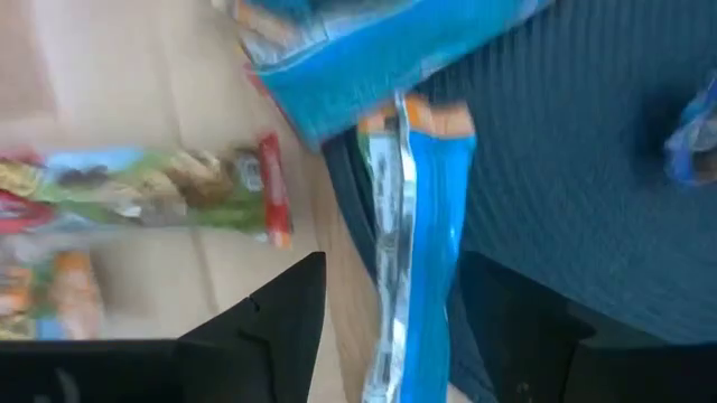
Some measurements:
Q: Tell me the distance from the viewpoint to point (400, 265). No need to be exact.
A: About 5 inches from the camera.
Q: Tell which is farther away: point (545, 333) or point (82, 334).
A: The farther one is point (82, 334).
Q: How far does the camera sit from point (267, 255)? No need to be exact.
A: 6 inches from the camera.
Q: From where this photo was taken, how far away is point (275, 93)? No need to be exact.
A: 4 inches.
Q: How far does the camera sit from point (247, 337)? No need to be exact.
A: Roughly 2 inches.
